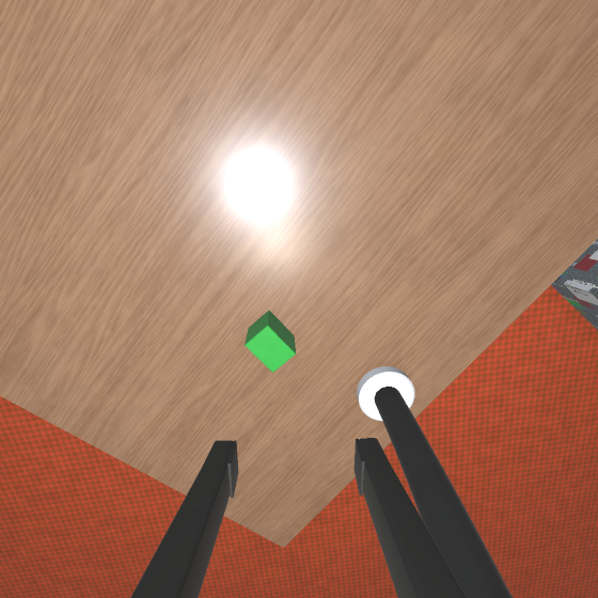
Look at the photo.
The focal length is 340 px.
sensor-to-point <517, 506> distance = 164 cm
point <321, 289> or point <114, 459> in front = Point <321, 289>
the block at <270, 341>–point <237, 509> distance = 37 cm
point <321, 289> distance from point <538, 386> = 142 cm
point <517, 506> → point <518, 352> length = 84 cm
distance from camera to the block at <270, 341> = 45 cm
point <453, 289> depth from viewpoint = 51 cm
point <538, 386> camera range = 144 cm
